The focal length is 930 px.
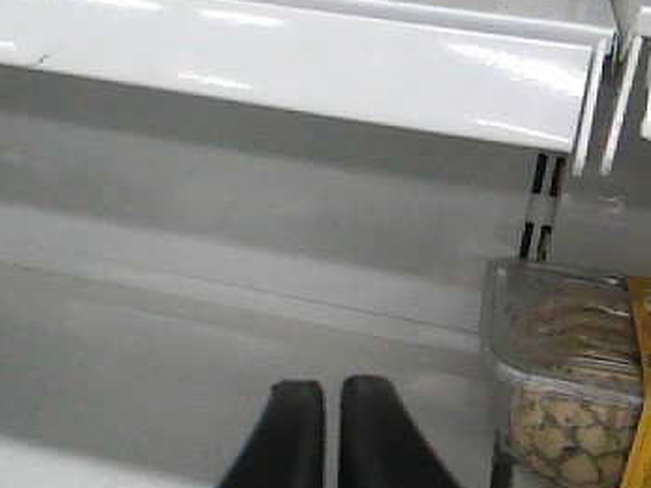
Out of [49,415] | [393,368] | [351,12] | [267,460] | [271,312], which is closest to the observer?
[267,460]

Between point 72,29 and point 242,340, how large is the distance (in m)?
0.40

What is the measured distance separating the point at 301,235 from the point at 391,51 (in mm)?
411

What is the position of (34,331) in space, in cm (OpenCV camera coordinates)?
(-20.6, 6.2, 66.2)

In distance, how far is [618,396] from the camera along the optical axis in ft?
1.56

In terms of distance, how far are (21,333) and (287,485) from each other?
60.9cm

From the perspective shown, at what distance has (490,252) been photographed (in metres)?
0.64

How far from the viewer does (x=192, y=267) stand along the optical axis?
27.68 inches

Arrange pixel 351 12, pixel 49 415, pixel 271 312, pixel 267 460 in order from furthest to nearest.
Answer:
pixel 271 312
pixel 49 415
pixel 351 12
pixel 267 460

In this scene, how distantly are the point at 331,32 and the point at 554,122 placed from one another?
0.223 ft

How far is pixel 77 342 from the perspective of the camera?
25.67 inches

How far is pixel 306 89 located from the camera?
0.27 m

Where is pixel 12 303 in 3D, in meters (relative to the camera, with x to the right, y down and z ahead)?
(-0.233, 0.044, 0.694)

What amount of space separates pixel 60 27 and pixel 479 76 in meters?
0.13

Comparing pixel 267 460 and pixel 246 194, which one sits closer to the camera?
pixel 267 460

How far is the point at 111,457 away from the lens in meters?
0.54

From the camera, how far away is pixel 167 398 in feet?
1.96

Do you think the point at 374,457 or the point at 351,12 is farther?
the point at 351,12

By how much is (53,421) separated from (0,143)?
0.24 meters

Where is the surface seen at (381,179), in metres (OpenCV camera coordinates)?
(0.039, -0.044, 0.635)

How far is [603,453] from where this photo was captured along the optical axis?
497 mm

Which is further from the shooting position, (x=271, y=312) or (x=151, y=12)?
(x=271, y=312)

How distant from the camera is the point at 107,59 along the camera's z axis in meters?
0.28
